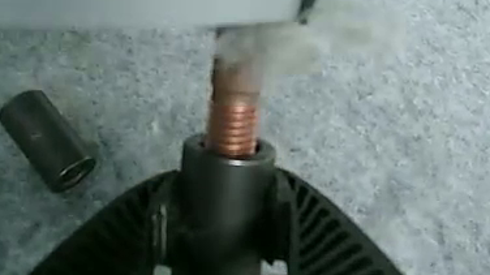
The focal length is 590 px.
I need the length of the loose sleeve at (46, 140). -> ~3.8 centimeters
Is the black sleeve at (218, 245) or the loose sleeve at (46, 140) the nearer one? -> the black sleeve
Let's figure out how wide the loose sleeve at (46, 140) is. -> ~1.8 centimeters
